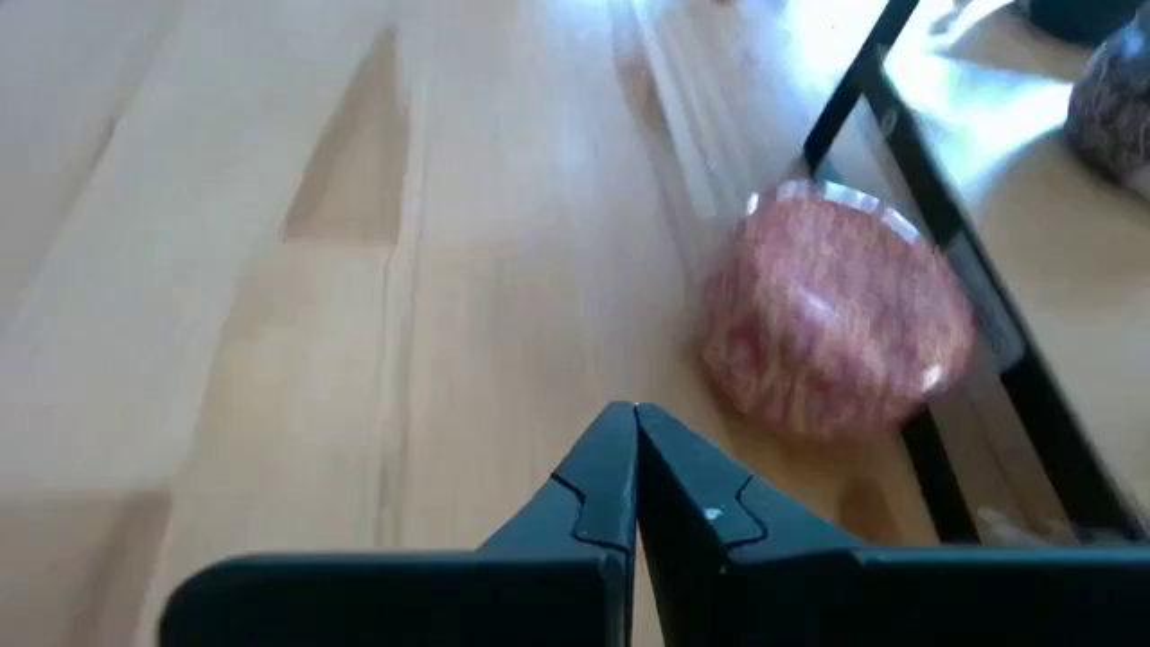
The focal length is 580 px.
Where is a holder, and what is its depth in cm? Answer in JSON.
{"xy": [831, 336], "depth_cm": 13.0}
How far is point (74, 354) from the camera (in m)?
0.131
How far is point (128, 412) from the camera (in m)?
0.126
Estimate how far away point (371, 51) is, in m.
0.219
